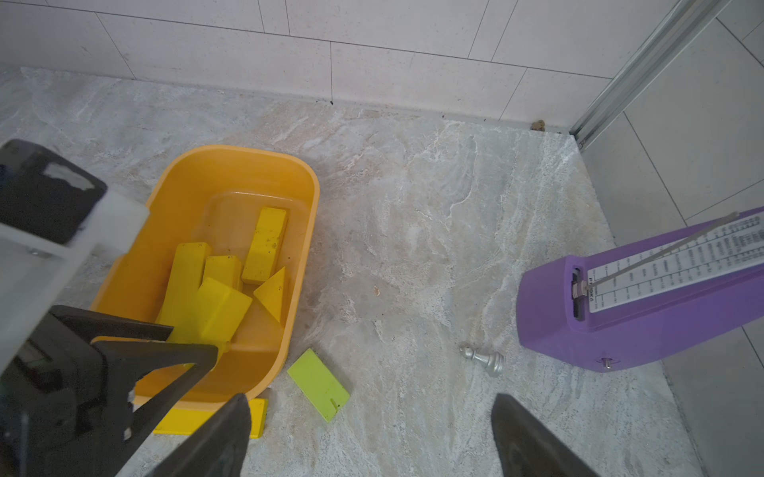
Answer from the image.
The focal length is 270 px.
Assuming x increases rightward, does the orange-yellow plastic tub at (213, 191) have a larger x-coordinate than the image's centre pixel?

No.

Measured horizontally, which side edge of the photo is a longer distance from the yellow building block at (221, 267): right or left?

Right.

